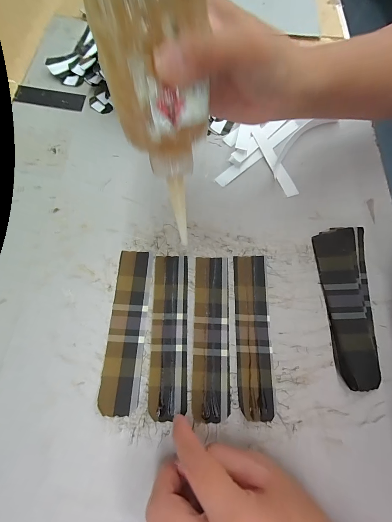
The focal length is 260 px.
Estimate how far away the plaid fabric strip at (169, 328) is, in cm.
23.6
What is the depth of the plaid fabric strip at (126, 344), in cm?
23.4
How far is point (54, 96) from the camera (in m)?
0.34
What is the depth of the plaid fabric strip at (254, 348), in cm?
23.7
